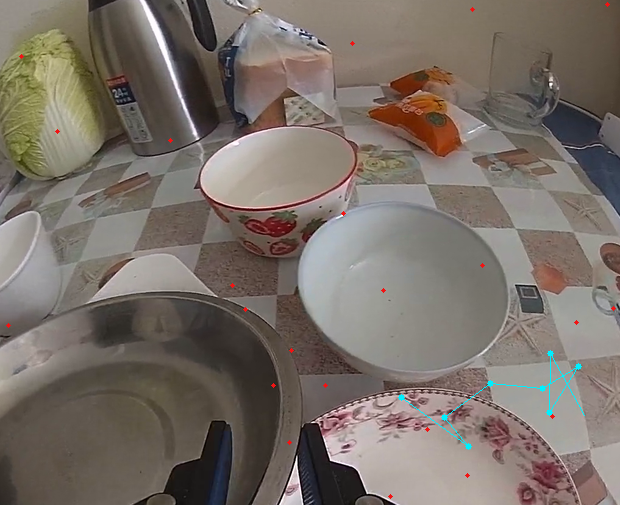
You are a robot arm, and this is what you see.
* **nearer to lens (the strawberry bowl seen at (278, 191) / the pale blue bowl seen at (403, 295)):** The pale blue bowl.
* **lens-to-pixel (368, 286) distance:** 22.8 centimetres.
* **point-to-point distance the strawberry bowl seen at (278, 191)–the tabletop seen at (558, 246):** 25.0 centimetres.
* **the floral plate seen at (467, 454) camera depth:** 16.2 centimetres.
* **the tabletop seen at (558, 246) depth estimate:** 27.3 centimetres.
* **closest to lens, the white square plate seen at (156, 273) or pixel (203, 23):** The white square plate seen at (156, 273).
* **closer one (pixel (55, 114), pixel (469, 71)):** Pixel (55, 114).
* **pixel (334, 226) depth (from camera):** 22.2 centimetres.
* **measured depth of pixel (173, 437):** 14.6 centimetres.
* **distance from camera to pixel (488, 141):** 39.2 centimetres.
